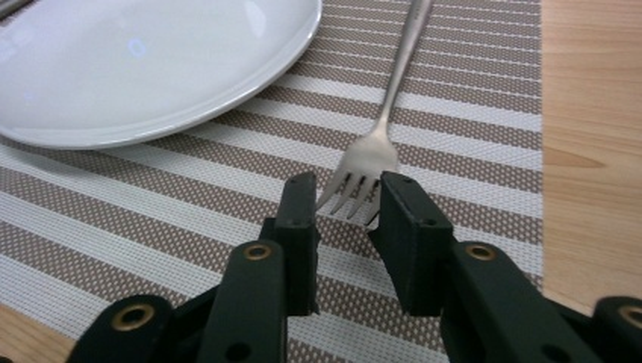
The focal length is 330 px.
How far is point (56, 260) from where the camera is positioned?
0.129m

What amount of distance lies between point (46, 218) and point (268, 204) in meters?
0.098

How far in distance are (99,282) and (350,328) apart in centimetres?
9.4

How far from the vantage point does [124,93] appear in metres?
0.182

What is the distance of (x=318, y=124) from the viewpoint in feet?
0.517

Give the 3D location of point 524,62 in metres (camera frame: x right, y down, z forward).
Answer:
(0.106, -0.062, 0.170)

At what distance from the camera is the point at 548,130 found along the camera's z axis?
0.144 metres

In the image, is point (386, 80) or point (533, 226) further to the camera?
point (386, 80)

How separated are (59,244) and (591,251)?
0.200m

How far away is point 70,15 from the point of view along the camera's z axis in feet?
0.742

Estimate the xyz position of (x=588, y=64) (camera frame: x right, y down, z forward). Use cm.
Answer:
(13.6, -5.9, 16.5)

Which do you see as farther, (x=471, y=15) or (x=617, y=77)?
(x=471, y=15)

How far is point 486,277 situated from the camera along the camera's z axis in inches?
2.40

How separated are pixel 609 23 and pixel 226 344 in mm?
247

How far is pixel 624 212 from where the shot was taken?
119mm

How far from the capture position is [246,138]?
157 mm

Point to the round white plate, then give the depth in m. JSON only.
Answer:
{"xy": [143, 68], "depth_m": 0.194}

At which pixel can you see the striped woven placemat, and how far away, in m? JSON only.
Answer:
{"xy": [471, 114], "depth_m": 0.153}

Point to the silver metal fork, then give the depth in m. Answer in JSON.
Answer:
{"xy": [382, 123], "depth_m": 0.152}

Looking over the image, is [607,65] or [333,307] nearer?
[333,307]
